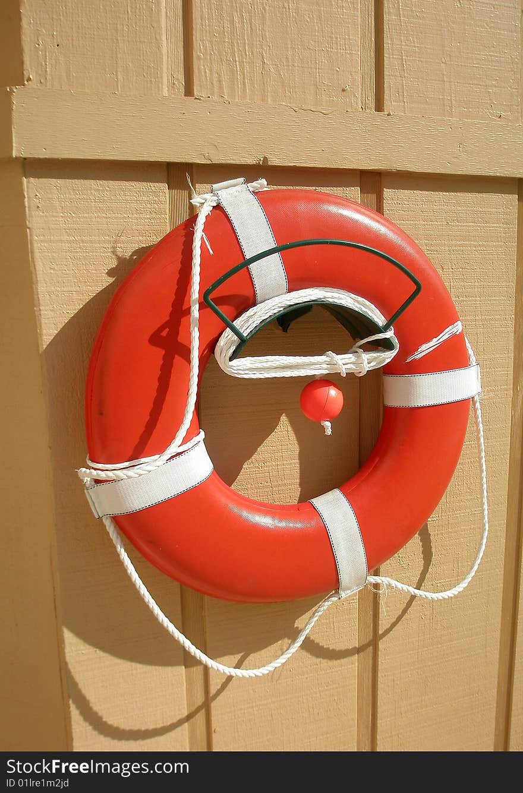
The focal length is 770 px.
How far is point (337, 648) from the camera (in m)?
1.342
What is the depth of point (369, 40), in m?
1.216
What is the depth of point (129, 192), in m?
1.133
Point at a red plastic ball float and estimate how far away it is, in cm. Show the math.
Position in the image: (321, 400)
Opposite edges: (300, 400), (342, 400)
Apparent span = 342 - 300 = 42 px
True span: about 6.2 cm
Depth = focal length * true span / apparent span = 770 * 6.2 / 42 = 113.7 cm
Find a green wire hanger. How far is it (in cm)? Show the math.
Position in the image: (303, 307)
Opposite edges: (203, 300), (421, 290)
Apparent span = sqrt((421 - 203)^2 + (300 - 290)^2) = 218 px
True span: about 33.5 cm
Depth = focal length * true span / apparent span = 770 * 33.5 / 218 = 118.3 cm
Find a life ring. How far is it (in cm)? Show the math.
Position in the image: (158, 392)
Opposite edges: (229, 599), (317, 193)
Apparent span = sqrt((317 - 229)^2 + (599 - 193)^2) = 415 px
True span: about 61.1 cm
Depth = focal length * true span / apparent span = 770 * 61.1 / 415 = 113.4 cm
